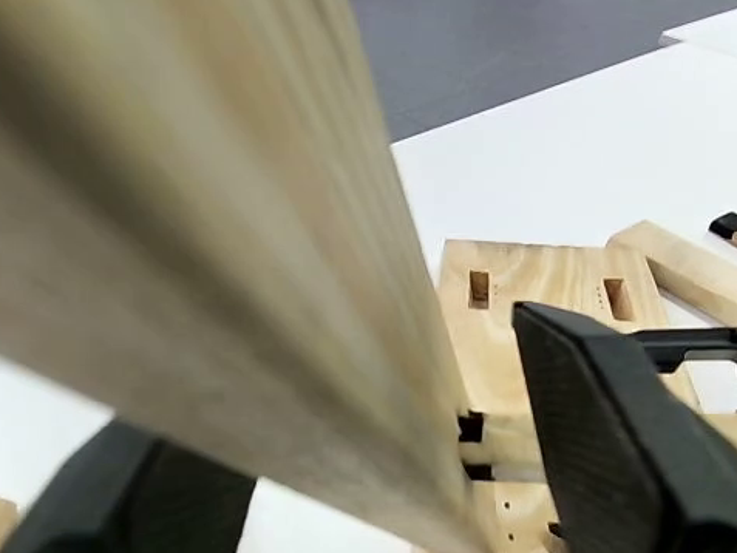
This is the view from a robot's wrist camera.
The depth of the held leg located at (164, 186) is 0.036m.
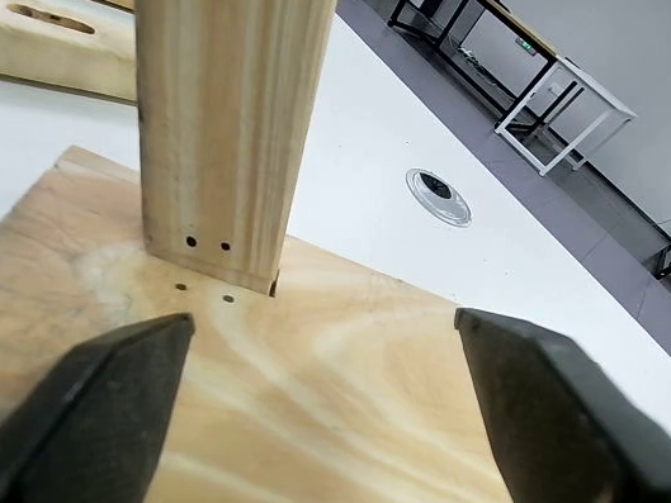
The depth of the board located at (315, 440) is 0.111m.
